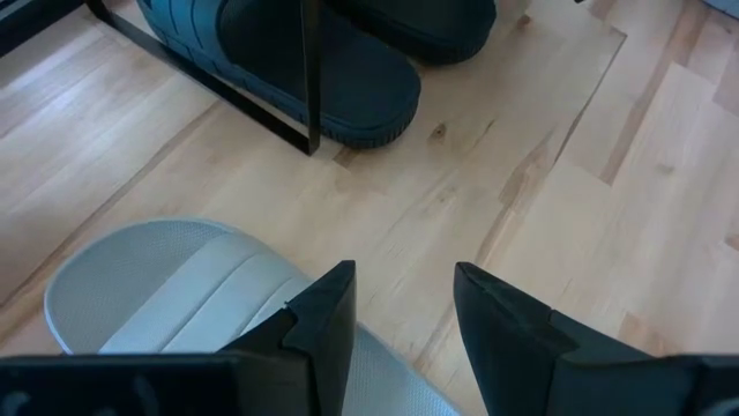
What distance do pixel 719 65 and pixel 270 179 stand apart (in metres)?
0.410

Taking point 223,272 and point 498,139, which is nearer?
point 223,272

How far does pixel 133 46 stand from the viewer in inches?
10.96

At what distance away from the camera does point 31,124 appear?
250 millimetres

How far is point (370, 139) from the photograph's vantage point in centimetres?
24.9

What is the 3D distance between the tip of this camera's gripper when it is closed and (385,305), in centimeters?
13.0

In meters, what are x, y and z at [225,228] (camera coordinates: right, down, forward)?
(-0.083, 0.009, 0.211)

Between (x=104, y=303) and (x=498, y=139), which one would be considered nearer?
(x=104, y=303)

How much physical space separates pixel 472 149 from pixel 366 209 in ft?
0.308

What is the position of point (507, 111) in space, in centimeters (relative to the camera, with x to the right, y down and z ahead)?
(10.6, -7.9, 29.4)

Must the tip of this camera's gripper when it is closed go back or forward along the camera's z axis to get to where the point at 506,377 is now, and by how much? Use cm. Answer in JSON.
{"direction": "back", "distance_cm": 3.6}

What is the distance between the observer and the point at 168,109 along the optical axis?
26.4 cm

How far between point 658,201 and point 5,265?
441 mm

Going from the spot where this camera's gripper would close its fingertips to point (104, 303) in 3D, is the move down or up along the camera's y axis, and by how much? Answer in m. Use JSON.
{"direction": "down", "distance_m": 0.029}

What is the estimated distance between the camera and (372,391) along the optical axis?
19.5cm

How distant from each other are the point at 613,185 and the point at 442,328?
0.572ft

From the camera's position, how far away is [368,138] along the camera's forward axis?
0.813ft

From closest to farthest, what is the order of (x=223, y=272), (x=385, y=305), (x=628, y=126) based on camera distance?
(x=223, y=272)
(x=385, y=305)
(x=628, y=126)

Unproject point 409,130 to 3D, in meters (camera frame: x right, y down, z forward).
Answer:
(0.027, -0.061, 0.278)

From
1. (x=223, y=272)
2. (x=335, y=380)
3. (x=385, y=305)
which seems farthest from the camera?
(x=385, y=305)

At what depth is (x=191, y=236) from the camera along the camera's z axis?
0.208 metres

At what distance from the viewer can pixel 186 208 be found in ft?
0.791

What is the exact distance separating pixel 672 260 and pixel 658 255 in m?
0.010

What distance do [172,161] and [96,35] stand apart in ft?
0.412

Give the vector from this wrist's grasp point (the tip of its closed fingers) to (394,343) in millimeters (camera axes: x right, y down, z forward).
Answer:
(3, 61, 117)

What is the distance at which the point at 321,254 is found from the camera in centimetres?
24.0

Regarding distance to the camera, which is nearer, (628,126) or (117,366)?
(117,366)
